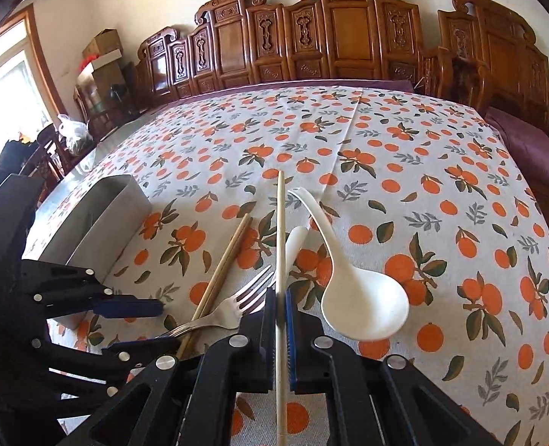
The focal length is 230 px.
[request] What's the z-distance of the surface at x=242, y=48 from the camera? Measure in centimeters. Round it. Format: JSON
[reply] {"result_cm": 109}
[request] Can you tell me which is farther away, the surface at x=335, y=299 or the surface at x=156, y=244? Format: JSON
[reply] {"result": "surface at x=156, y=244"}
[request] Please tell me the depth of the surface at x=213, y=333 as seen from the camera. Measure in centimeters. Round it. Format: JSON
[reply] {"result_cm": 15}
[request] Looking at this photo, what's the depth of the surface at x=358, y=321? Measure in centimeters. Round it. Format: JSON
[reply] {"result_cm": 12}
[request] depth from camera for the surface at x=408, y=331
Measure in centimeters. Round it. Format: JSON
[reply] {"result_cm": 13}
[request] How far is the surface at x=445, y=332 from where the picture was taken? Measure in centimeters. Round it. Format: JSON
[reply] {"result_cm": 12}
